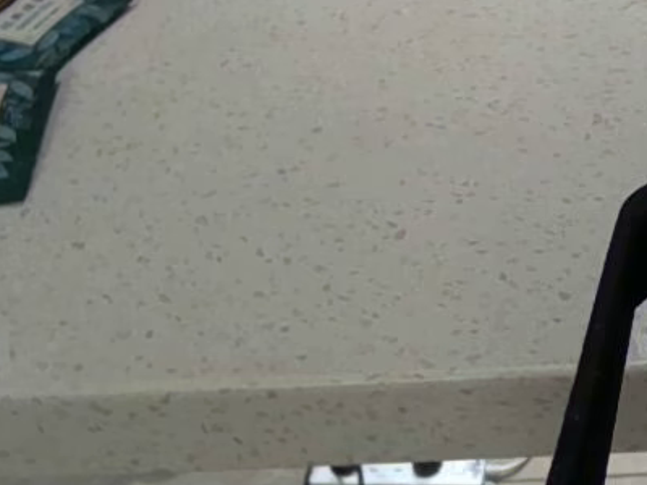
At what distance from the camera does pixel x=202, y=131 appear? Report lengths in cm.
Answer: roughly 44.1 cm
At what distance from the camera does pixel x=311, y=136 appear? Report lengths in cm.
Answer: roughly 42.7 cm
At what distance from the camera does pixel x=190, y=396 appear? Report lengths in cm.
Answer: roughly 33.9 cm
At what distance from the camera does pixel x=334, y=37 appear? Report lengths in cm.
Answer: roughly 48.4 cm
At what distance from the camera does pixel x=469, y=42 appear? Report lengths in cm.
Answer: roughly 46.5 cm
